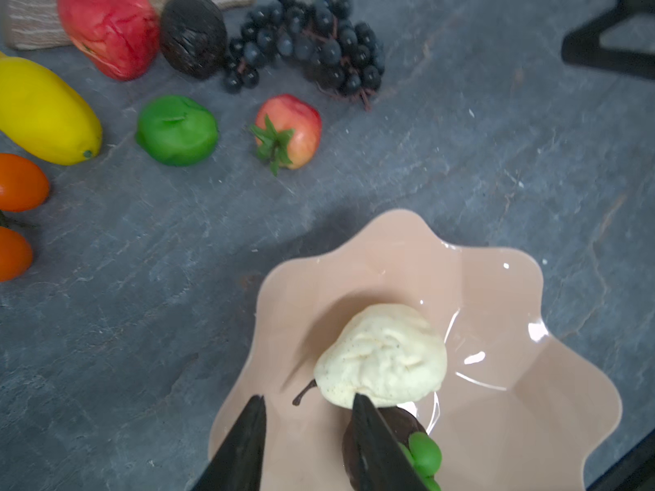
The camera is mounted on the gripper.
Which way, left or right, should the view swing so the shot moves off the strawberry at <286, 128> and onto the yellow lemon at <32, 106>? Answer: Left
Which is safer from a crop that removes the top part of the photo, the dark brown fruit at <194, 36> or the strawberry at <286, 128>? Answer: The strawberry
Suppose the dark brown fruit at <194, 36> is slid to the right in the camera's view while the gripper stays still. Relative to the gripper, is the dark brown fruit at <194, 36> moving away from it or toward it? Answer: Toward it
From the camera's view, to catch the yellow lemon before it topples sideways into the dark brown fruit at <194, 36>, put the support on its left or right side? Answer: Right
